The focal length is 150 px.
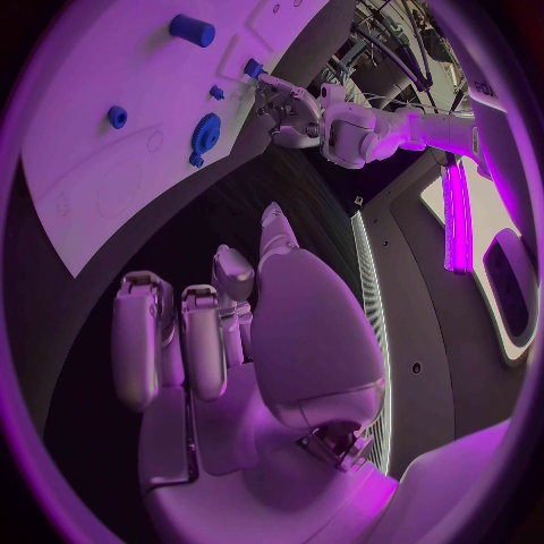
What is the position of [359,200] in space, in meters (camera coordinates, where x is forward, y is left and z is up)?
(2.413, -1.709, 1.060)

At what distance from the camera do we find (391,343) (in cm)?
112.2

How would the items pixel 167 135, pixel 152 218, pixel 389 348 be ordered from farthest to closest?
pixel 389 348 > pixel 152 218 > pixel 167 135

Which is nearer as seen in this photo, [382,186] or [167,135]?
[167,135]

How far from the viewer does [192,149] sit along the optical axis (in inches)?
8.30

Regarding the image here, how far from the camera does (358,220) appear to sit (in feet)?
7.910

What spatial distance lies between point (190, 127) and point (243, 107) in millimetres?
143

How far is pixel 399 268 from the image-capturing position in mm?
1416

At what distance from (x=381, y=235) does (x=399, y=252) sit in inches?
17.85

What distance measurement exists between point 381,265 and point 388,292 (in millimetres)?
374

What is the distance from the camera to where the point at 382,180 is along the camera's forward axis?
7.205 feet

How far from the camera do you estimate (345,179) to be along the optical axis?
2357 mm

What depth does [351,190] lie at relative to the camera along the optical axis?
2.401 metres

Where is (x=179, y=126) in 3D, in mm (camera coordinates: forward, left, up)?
(150, 118, 156)

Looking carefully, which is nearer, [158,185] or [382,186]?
[158,185]

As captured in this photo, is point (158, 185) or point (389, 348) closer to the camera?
point (158, 185)

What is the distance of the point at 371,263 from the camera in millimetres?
1807

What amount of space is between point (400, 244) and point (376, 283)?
56.7 centimetres

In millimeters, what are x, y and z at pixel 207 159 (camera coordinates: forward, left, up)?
(288, 131, 198)

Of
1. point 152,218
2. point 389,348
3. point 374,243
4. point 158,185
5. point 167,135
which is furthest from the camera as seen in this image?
point 374,243

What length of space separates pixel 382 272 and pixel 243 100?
2.047 metres

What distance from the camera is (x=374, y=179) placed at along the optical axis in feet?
7.330

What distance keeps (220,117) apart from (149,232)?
0.754ft
